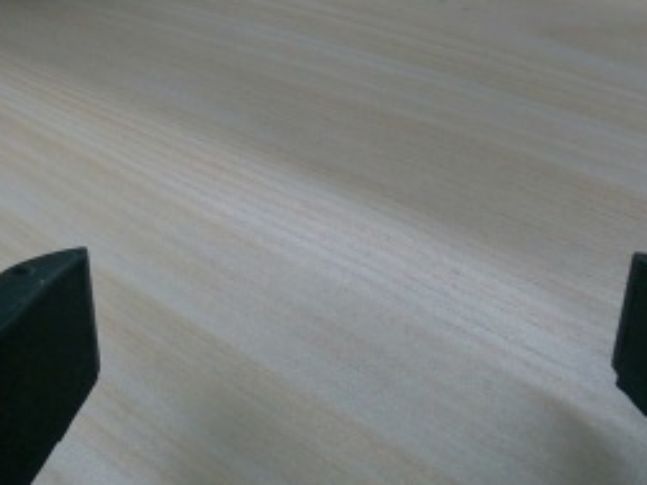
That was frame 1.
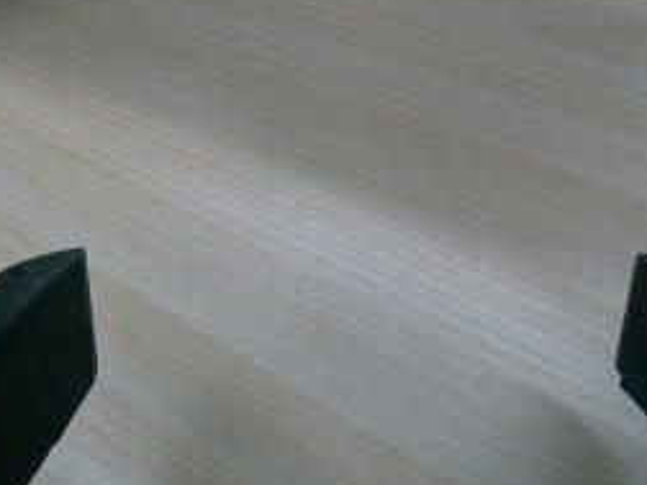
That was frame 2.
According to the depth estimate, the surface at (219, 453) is 0.112 metres from the camera.
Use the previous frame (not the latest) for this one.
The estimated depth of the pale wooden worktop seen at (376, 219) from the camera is 0.143 metres.
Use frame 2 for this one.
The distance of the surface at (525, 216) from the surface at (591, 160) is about 0.027 metres.
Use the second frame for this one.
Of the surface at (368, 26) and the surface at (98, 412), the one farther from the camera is the surface at (368, 26).
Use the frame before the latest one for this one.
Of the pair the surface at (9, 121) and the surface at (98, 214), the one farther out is the surface at (9, 121).
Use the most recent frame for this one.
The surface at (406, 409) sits 0.115 metres from the camera.
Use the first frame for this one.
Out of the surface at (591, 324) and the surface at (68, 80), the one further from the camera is the surface at (68, 80).
